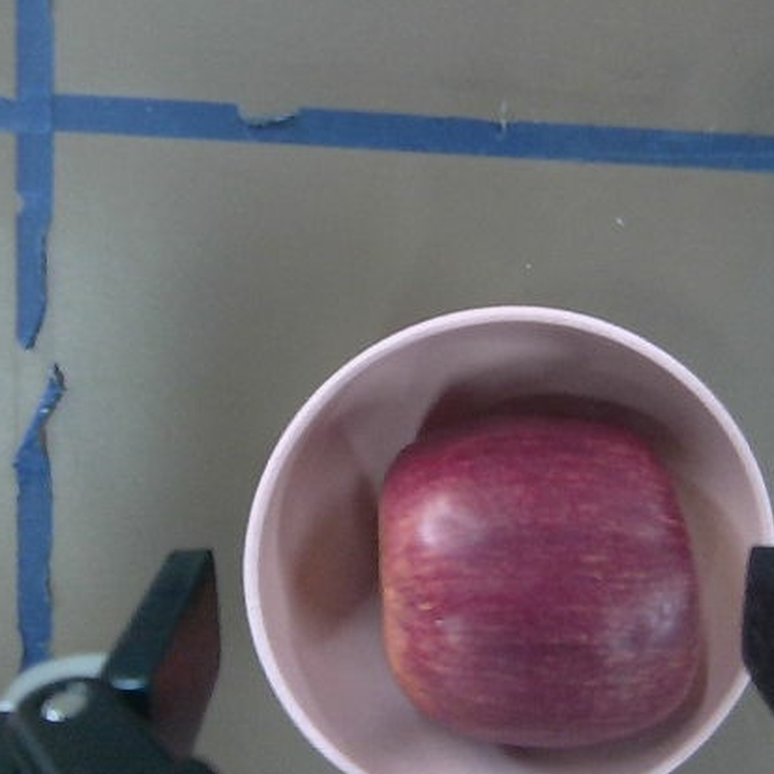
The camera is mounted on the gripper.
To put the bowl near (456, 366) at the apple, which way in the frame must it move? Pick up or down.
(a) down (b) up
(a)
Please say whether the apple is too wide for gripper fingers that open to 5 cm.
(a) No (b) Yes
(b)
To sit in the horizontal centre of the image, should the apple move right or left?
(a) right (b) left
(b)
